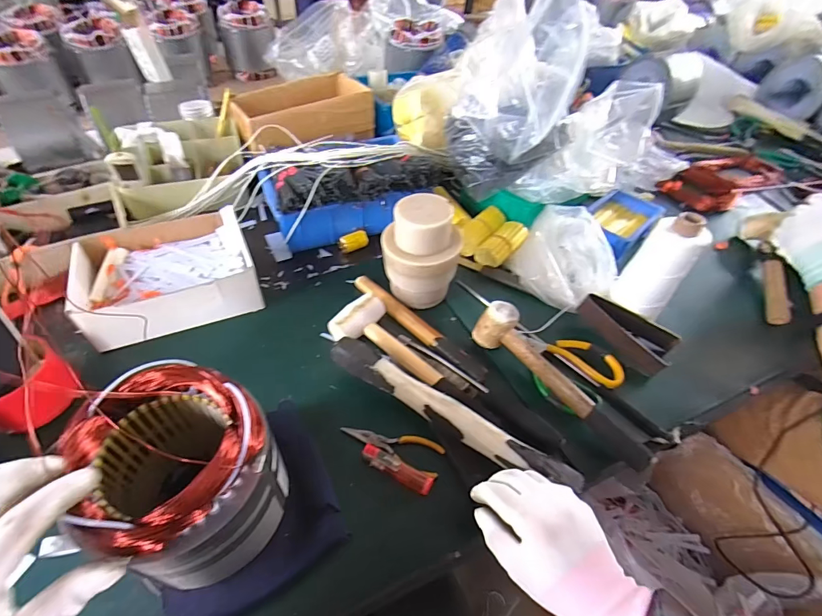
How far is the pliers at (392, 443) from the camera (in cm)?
47.1
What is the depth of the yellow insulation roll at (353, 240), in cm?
71.0
